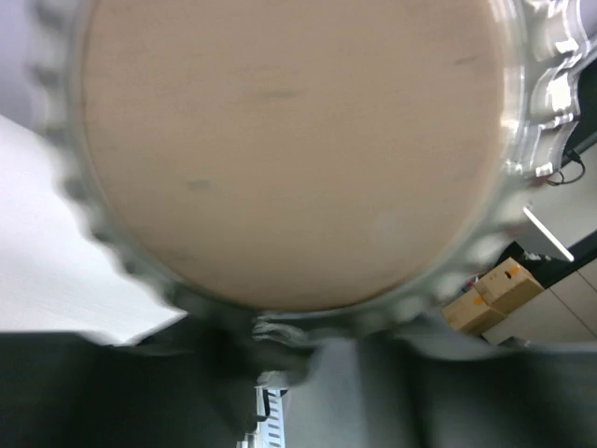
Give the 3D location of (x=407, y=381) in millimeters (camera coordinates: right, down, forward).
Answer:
(12, 19, 43)

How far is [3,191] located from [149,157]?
507 millimetres

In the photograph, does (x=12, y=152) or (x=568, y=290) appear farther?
(x=568, y=290)

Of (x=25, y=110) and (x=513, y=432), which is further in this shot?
(x=25, y=110)

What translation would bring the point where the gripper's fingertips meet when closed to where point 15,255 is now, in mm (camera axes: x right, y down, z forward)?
(-315, 14, 243)

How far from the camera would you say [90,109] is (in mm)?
54

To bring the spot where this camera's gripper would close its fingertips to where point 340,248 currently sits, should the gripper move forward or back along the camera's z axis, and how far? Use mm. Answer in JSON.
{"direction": "back", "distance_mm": 88}

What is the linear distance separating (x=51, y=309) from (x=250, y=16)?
0.438 metres

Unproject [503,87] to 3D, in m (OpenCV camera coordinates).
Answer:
(0.029, -0.020, 0.053)

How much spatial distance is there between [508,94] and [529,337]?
3675 mm

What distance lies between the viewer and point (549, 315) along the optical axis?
9.573 feet

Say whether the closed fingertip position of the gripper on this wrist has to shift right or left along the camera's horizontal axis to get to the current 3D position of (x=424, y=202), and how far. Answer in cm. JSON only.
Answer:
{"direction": "right", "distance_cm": 1.9}

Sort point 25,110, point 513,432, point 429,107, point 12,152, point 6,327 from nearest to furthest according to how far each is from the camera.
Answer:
point 513,432 < point 429,107 < point 6,327 < point 12,152 < point 25,110

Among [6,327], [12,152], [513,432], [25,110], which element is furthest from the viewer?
[25,110]

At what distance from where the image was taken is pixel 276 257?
0.060 metres

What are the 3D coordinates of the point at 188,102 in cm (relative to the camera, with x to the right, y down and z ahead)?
(-1.7, -1.8, 5.3)

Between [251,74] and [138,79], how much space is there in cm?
1.6

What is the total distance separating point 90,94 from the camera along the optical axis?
0.053 m

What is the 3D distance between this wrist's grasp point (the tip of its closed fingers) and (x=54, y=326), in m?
0.351

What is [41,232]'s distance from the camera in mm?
431

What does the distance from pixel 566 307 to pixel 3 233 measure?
3465mm

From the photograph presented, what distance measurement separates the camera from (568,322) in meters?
2.793

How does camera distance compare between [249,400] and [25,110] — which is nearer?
[249,400]

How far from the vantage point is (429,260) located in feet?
0.208

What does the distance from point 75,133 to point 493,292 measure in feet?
11.475

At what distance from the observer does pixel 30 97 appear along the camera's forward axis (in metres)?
0.536

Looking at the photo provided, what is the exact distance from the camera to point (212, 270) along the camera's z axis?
6.1 centimetres
